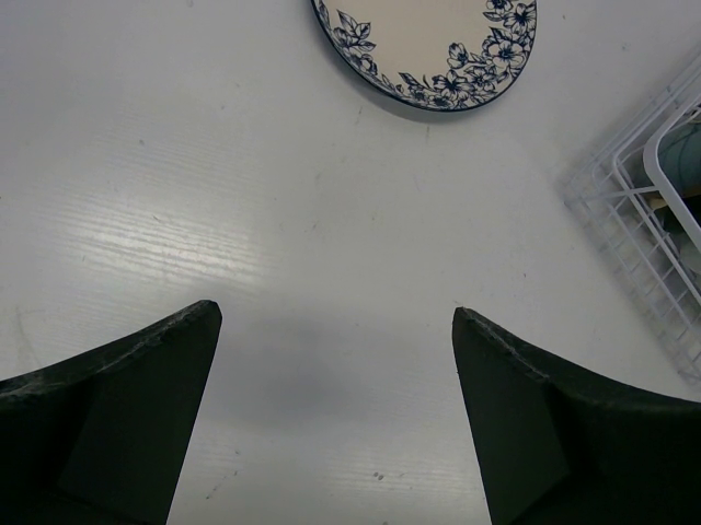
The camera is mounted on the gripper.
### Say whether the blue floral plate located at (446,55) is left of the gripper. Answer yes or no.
No

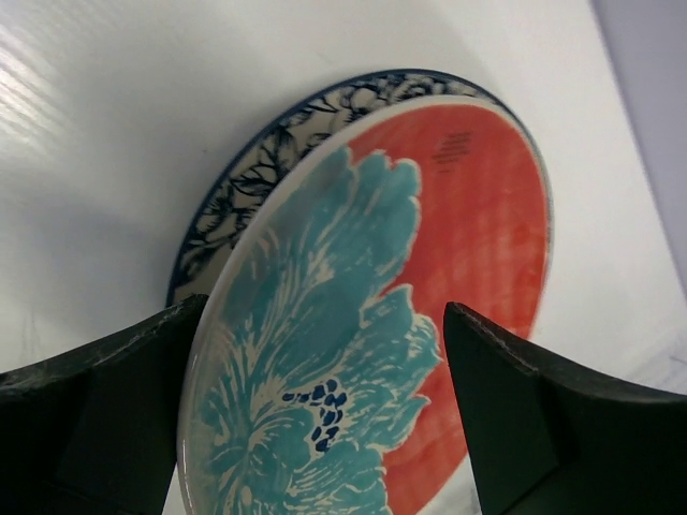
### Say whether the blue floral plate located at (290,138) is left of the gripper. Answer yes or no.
Yes

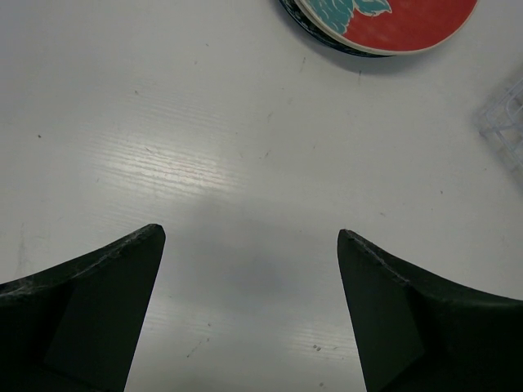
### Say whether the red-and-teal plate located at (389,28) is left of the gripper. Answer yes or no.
No

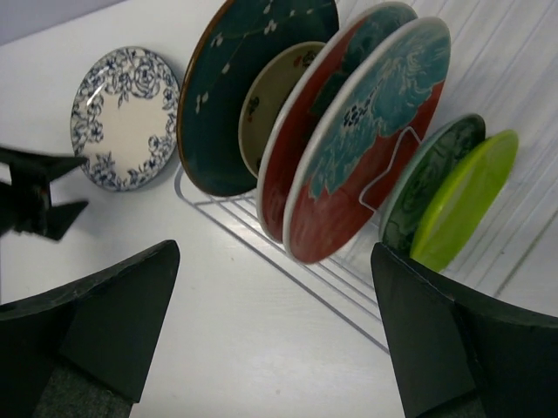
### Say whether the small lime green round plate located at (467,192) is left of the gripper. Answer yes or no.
No

